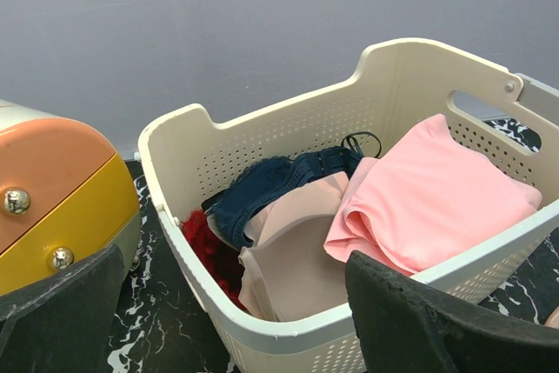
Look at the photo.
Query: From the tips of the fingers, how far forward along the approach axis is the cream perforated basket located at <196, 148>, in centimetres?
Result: approx. 23.0 centimetres
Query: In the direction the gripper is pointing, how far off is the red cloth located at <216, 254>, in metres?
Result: approx. 0.153 metres
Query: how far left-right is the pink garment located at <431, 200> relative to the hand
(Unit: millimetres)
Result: right 179 millimetres
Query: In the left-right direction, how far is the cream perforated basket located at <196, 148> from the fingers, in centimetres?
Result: left 4.3 centimetres
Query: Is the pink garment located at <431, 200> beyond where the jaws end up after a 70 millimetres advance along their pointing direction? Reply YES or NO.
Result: YES
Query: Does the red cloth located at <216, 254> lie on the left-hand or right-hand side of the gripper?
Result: left
